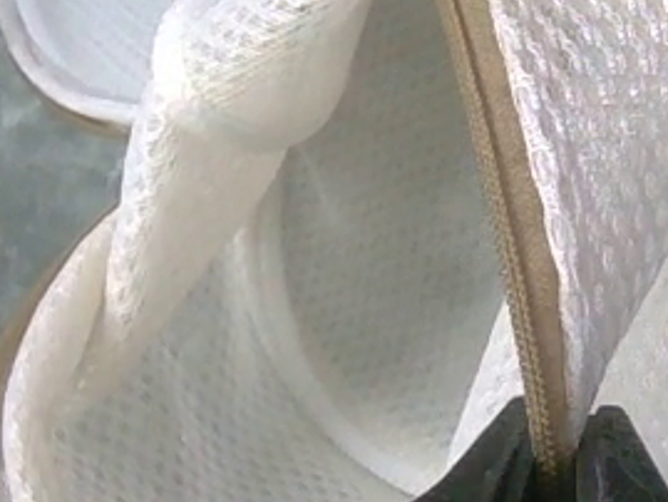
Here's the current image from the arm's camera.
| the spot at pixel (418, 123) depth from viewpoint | 24 cm. |
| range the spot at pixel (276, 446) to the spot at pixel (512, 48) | 13 cm. |
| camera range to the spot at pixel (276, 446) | 24 cm. |
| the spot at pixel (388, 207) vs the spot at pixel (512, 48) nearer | The spot at pixel (512, 48). |
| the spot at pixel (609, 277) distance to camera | 13 cm. |
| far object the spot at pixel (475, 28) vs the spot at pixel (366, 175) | The spot at pixel (366, 175). |
